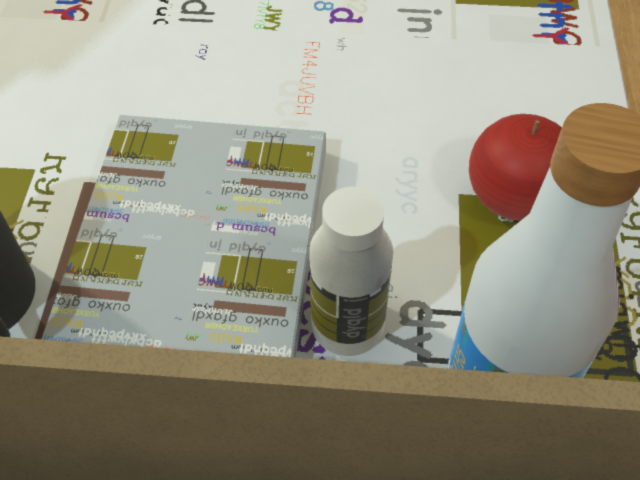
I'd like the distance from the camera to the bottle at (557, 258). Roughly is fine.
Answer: Approx. 29 centimeters
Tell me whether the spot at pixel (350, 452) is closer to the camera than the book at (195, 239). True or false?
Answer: True
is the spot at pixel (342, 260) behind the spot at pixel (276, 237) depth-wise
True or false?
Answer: False
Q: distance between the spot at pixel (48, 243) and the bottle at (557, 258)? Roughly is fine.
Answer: Approx. 34 centimeters
